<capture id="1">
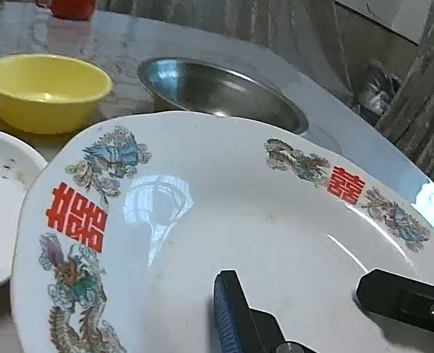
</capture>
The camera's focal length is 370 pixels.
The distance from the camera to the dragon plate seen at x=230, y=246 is 16 centimeters.
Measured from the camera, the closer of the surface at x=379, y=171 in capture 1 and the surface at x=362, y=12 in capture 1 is the surface at x=379, y=171 in capture 1.
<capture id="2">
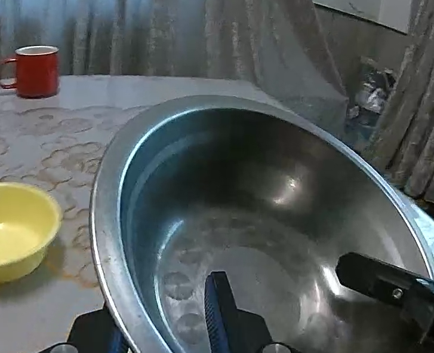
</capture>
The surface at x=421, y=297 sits 13 centimeters from the camera.
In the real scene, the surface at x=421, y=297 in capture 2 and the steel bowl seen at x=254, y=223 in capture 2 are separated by 10 centimeters, point to point.
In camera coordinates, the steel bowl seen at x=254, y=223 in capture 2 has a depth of 20 centimeters.
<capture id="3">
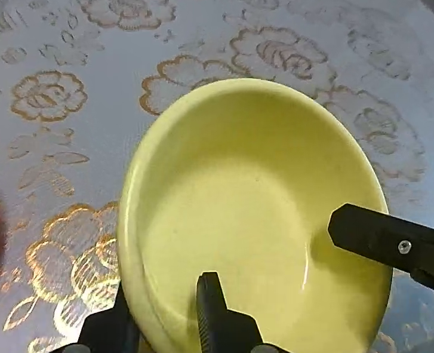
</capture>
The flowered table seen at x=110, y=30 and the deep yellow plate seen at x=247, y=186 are 22 centimeters apart.
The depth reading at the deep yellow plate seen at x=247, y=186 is 16 centimeters.
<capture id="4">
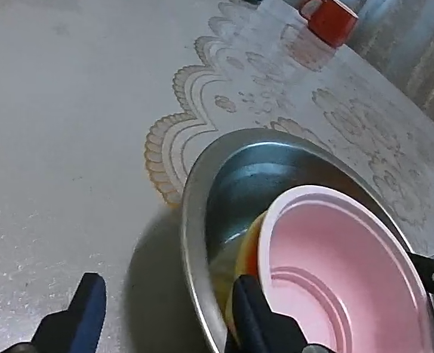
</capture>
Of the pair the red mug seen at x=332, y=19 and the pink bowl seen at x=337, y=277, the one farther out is the red mug.
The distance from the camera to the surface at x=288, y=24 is 64 centimeters.
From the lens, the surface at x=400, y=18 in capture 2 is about 235 centimeters away.
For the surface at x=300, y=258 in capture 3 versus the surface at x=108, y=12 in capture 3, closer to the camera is the surface at x=300, y=258 in capture 3.
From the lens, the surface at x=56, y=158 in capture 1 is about 11 centimeters away.
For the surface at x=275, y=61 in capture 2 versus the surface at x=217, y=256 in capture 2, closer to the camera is the surface at x=217, y=256 in capture 2.
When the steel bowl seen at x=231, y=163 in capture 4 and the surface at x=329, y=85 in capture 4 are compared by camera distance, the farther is the surface at x=329, y=85 in capture 4.
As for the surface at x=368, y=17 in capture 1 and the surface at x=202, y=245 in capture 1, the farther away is the surface at x=368, y=17 in capture 1.
